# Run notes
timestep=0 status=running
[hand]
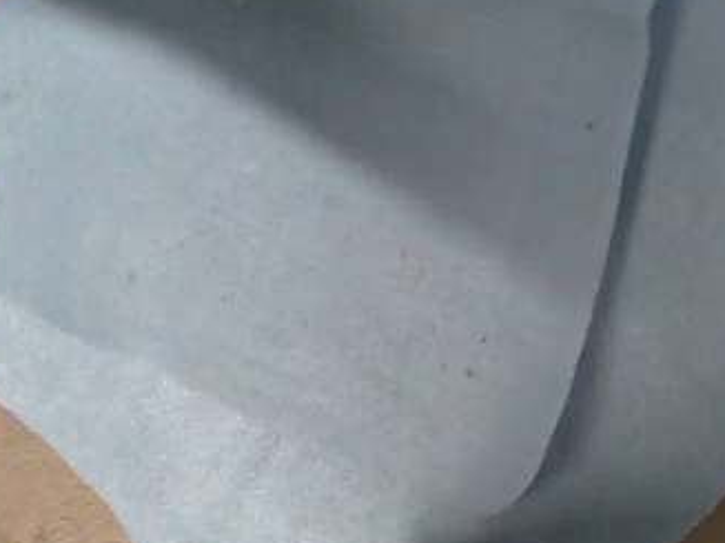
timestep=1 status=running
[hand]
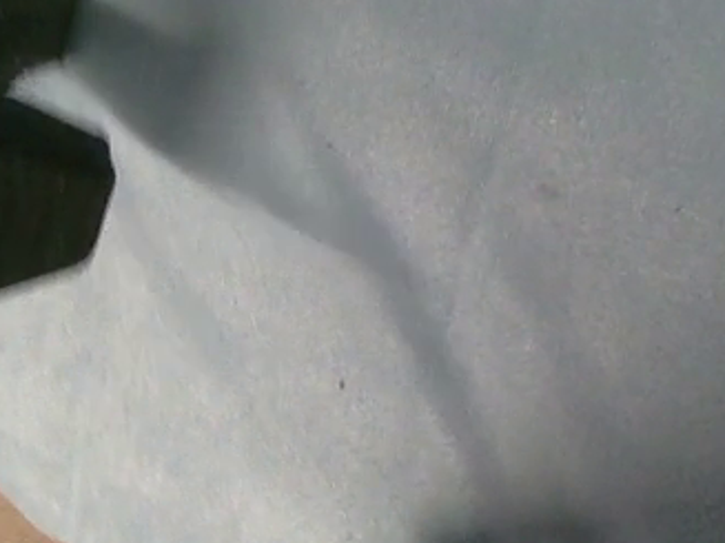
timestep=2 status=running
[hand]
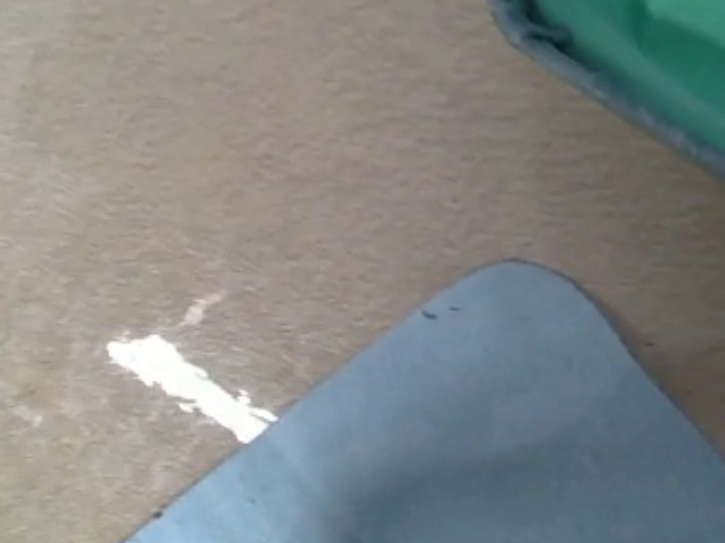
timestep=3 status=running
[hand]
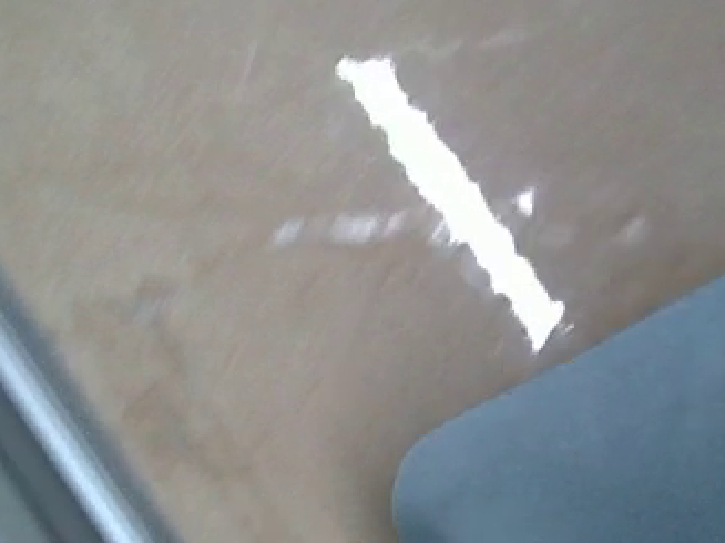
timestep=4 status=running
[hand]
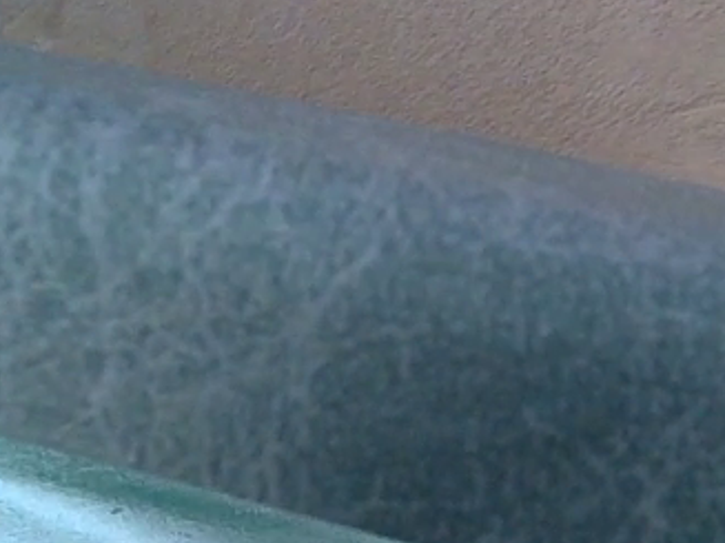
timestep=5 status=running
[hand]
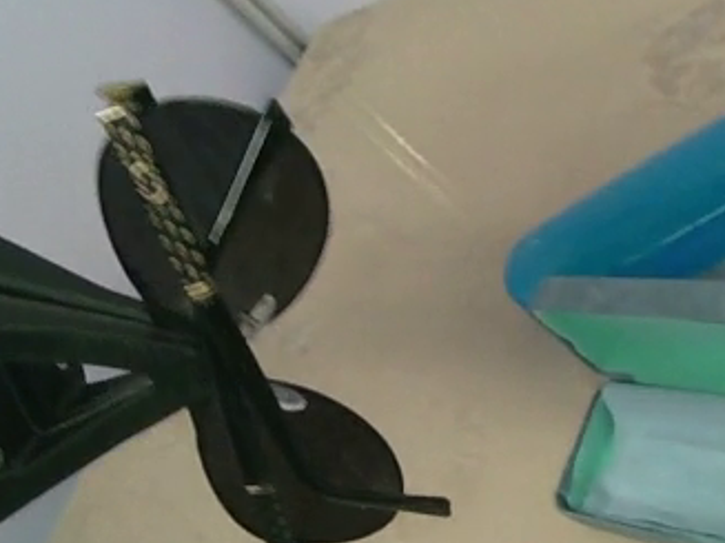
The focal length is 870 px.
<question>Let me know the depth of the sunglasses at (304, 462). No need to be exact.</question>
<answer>about 23 cm</answer>
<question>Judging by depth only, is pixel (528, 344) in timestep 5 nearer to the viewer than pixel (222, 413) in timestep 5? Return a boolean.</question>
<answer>false</answer>
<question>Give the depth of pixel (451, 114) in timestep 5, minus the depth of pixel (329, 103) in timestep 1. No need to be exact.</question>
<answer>56 cm</answer>
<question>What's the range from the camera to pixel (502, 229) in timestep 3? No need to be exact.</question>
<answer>about 9 cm</answer>
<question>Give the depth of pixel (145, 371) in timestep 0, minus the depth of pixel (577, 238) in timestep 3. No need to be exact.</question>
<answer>3 cm</answer>
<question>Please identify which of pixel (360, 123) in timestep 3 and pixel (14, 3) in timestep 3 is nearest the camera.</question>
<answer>pixel (360, 123) in timestep 3</answer>
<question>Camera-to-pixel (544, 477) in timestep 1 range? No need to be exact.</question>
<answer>about 9 cm</answer>
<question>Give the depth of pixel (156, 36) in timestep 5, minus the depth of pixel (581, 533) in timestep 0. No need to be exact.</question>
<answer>79 cm</answer>
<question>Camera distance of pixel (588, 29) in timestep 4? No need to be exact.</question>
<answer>about 11 cm</answer>
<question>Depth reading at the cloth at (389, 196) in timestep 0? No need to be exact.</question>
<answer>about 9 cm</answer>
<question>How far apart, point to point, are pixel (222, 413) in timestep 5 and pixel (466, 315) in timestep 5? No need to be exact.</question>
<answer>about 30 cm</answer>
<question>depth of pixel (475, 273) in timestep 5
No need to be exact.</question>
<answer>about 53 cm</answer>
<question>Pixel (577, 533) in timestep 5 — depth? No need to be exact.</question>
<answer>about 37 cm</answer>
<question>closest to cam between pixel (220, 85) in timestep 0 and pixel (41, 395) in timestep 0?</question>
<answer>pixel (220, 85) in timestep 0</answer>
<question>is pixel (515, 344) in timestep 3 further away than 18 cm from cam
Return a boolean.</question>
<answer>false</answer>
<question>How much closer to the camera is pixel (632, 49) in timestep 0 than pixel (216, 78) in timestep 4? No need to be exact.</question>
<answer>5 cm</answer>
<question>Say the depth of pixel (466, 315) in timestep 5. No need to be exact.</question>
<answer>about 51 cm</answer>
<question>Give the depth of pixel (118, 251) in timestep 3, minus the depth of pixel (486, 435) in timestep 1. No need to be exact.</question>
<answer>3 cm</answer>
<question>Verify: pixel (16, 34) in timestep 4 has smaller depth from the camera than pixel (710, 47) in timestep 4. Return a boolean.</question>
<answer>false</answer>
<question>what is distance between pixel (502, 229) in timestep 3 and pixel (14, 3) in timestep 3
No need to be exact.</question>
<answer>about 7 cm</answer>
